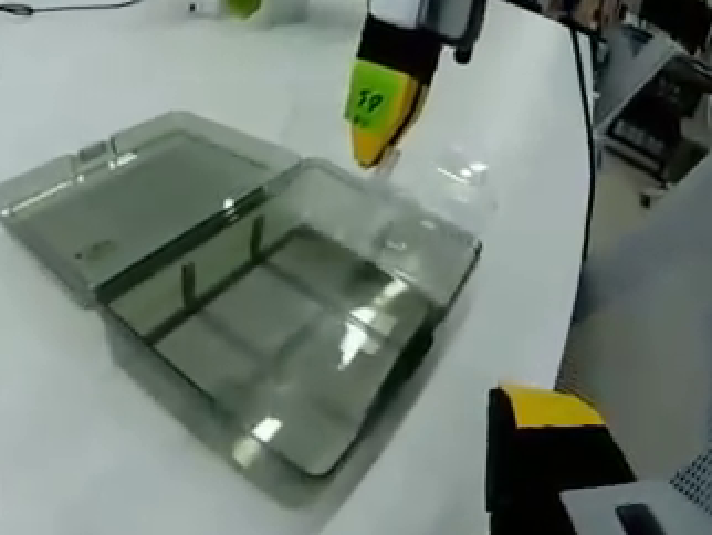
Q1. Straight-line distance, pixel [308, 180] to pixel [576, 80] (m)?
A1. approx. 0.781 m

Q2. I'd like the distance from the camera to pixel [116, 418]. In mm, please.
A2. approx. 172 mm

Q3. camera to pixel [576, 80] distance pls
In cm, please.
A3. approx. 81.0 cm

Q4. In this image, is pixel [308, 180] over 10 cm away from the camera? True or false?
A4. true

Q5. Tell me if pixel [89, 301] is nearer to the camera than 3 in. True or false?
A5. false

